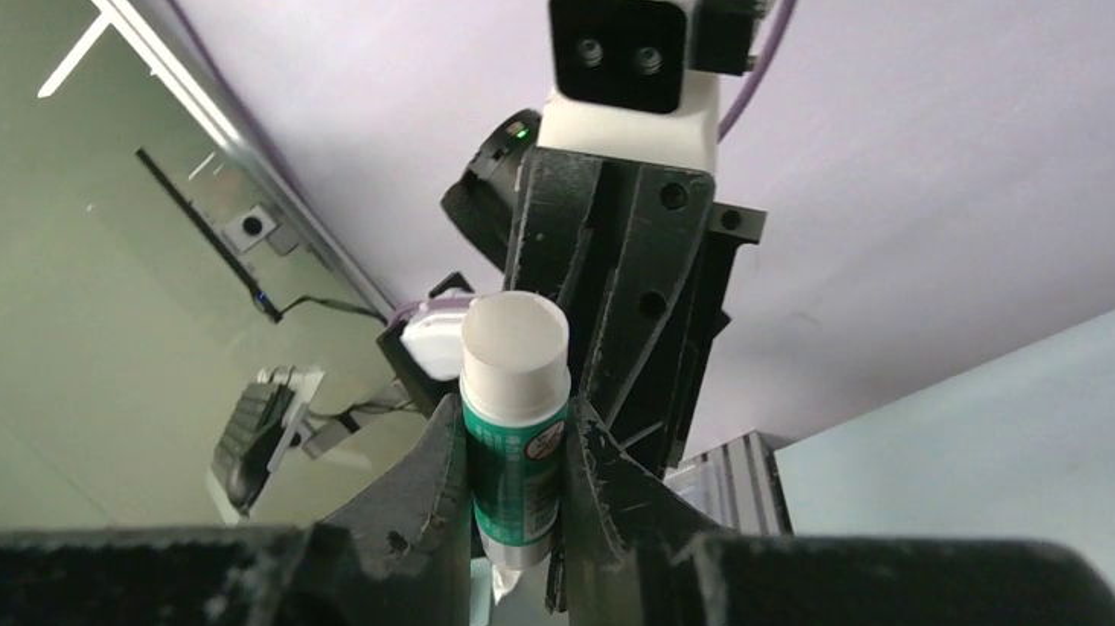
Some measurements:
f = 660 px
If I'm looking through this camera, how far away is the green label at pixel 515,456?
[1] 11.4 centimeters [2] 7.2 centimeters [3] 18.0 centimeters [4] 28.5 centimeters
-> [1] 11.4 centimeters
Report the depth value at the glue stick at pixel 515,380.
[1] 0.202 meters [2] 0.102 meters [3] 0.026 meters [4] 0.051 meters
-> [2] 0.102 meters
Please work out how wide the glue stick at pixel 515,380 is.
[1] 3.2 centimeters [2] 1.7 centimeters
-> [2] 1.7 centimeters
